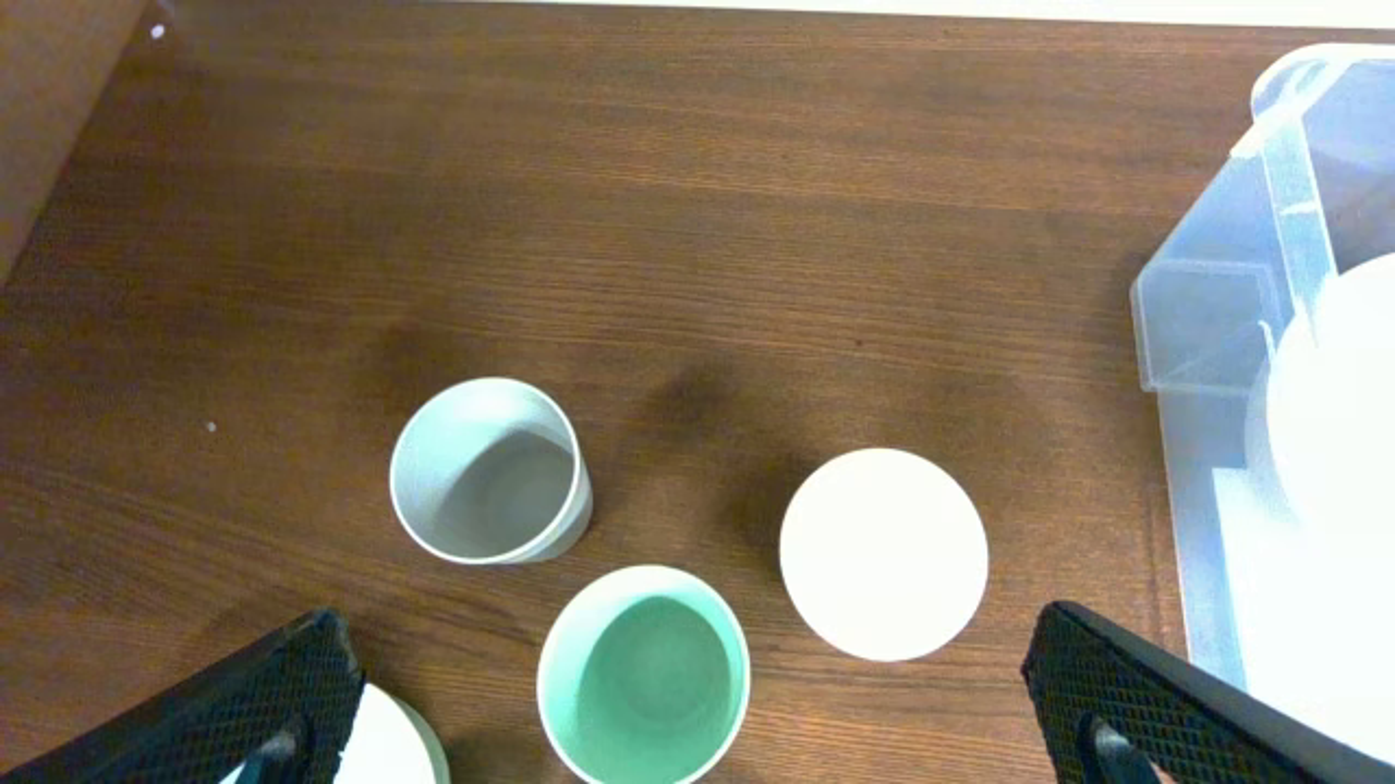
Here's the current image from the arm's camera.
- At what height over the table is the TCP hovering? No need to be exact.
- approx. 257 millimeters
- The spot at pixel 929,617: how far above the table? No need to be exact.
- approx. 87 millimeters
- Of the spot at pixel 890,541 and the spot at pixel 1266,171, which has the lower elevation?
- the spot at pixel 890,541
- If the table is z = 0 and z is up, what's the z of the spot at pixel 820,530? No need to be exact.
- approx. 87 millimeters
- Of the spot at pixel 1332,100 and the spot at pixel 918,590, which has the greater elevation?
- the spot at pixel 1332,100
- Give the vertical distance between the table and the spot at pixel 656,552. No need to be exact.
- approx. 0 millimeters
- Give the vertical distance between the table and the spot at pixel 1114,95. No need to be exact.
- approx. 0 millimeters
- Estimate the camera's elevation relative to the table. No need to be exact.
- approx. 358 millimeters
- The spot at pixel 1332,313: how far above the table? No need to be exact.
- approx. 137 millimeters
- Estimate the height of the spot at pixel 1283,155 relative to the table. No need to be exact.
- approx. 135 millimeters
